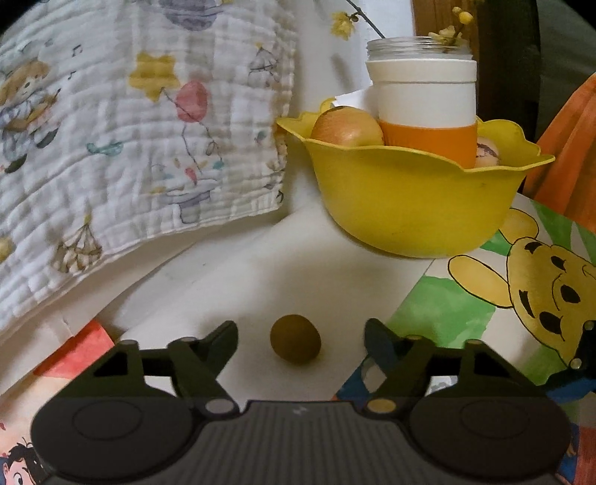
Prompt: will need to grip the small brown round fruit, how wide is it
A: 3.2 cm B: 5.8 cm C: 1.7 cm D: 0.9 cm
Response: A

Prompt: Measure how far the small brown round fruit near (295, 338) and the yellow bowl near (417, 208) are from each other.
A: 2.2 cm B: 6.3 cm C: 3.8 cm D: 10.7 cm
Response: D

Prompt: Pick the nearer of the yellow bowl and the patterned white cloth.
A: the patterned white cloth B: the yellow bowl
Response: A

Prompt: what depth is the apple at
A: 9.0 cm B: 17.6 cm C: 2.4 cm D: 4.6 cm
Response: B

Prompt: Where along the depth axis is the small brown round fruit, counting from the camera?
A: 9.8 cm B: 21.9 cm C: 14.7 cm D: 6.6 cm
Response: C

